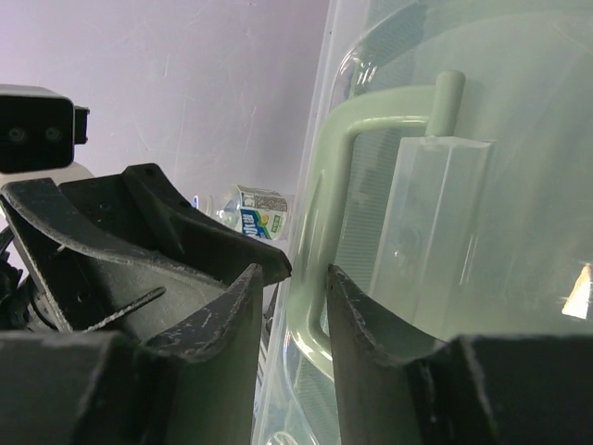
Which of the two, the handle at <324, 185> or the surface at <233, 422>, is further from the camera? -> the handle at <324, 185>
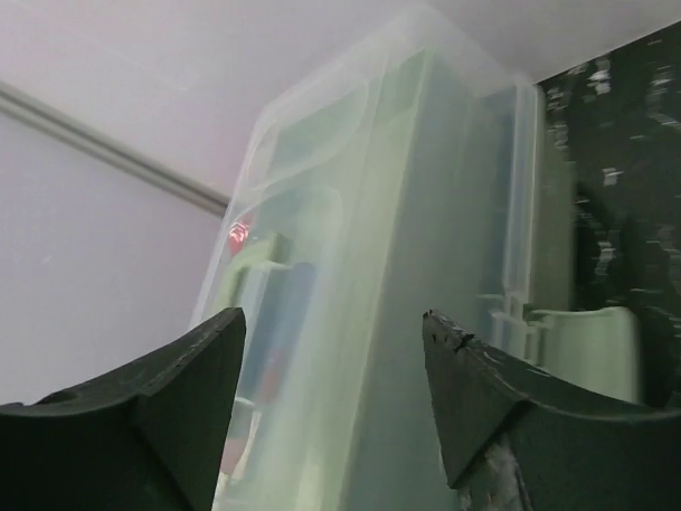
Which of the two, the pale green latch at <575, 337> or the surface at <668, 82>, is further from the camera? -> the surface at <668, 82>
